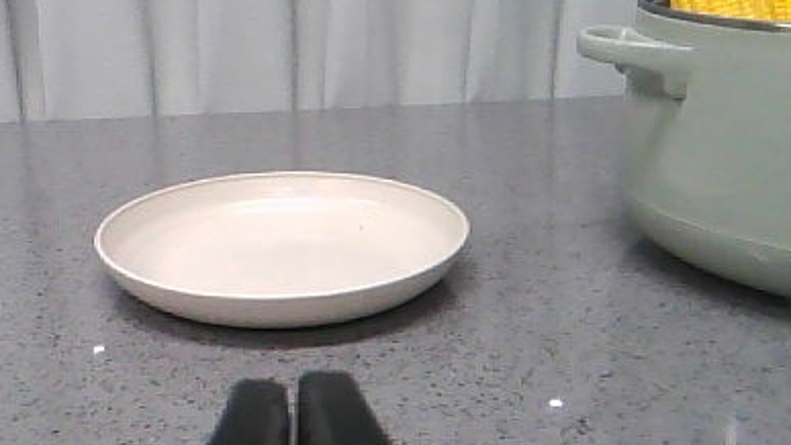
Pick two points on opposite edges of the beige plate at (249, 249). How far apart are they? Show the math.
Actual size ≈ 18.9 cm
Opposite edges: (97, 249), (458, 249)
Size in the image = 458 - 97 = 361 px
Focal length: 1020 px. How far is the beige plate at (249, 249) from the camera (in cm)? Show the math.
Depth = focal length × actual size / size in the image = 1020 × 18.9 / 361 = 53.4 cm
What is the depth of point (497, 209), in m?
0.642
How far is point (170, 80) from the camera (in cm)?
94.1
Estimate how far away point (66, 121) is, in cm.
92.1
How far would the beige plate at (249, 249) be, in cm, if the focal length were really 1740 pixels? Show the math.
Depth = focal length × actual size / size in the image = 1740 × 18.9 / 361 = 91.1 cm
